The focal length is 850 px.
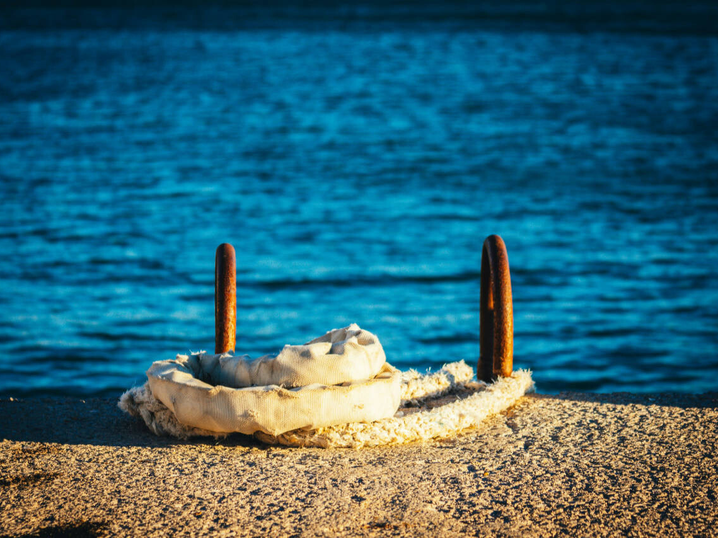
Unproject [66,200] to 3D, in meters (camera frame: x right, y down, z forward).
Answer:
(-5.23, -1.23, 15.16)

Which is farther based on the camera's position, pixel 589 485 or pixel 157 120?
pixel 157 120

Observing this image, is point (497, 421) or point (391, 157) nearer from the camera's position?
point (497, 421)

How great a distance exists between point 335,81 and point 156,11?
1922 inches

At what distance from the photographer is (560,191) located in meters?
15.8

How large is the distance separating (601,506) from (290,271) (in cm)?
854

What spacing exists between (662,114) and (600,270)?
14912 millimetres

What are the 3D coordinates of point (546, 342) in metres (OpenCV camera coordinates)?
(2.00, 0.78, 9.15)

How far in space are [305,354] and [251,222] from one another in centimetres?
1027

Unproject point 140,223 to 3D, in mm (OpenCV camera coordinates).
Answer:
(-3503, -724, 13642)

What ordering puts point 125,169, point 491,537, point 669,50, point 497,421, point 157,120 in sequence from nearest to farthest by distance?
point 491,537
point 497,421
point 125,169
point 157,120
point 669,50

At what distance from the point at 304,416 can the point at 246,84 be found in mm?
31367

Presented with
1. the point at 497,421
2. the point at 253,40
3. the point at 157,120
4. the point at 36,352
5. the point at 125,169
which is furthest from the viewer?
the point at 253,40

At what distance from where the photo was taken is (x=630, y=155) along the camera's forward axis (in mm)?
19066

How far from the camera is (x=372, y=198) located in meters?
15.6

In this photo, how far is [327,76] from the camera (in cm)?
3558

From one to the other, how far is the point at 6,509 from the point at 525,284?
28.2 ft

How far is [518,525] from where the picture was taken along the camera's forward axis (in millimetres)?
3144

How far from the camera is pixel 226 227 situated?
13.6m

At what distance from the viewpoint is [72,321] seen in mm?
9669

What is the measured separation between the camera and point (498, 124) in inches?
935

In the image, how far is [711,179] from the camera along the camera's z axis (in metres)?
16.5
